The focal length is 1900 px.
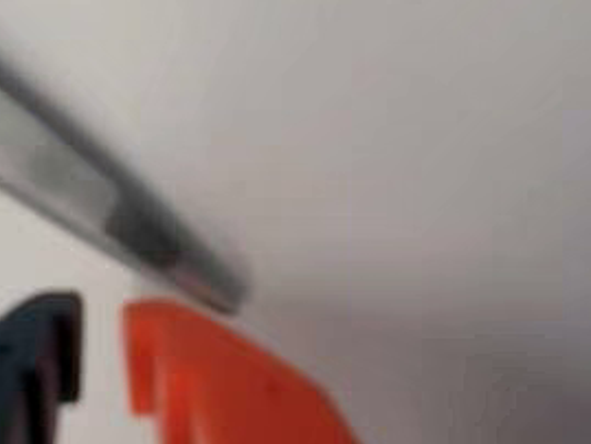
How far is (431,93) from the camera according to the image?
0.647ft

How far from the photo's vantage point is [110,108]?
0.633 feet

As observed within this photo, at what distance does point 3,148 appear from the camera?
7.31 inches

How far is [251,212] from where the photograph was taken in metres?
0.196

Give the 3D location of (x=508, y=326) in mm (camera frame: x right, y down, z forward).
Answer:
(22, 11, 203)

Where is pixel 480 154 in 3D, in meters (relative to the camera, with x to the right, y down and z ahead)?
(0.019, -0.007, 0.199)

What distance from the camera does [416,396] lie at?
20.3cm

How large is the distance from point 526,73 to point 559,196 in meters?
0.013

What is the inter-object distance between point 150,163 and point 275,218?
0.014 m

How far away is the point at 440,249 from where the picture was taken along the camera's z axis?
0.657ft

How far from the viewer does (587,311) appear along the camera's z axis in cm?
20.3

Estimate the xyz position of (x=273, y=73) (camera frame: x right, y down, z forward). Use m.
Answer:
(-0.002, -0.015, 0.194)

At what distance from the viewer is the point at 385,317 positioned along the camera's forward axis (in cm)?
20.1

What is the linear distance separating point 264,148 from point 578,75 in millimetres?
33

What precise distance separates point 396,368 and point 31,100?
47mm

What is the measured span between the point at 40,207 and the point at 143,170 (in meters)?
0.013

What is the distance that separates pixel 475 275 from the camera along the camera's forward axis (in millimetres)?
201
